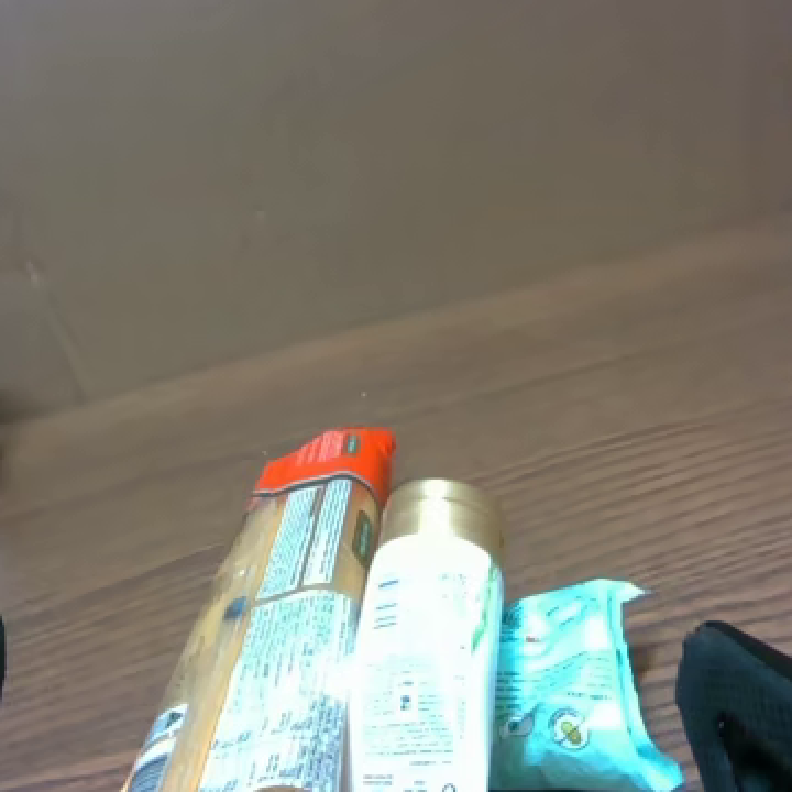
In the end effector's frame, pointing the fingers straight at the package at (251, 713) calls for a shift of 2.9 cm left and 11.7 cm down.
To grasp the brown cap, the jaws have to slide right.
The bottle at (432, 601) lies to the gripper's right.
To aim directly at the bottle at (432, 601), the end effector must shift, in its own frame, down.
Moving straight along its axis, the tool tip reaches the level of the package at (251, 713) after 9.3 cm.
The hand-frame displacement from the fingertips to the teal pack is 7.5 cm right, 12.8 cm down and 9.0 cm forward.
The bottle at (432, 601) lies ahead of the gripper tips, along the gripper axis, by 11.4 cm.
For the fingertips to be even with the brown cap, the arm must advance 15.0 cm.
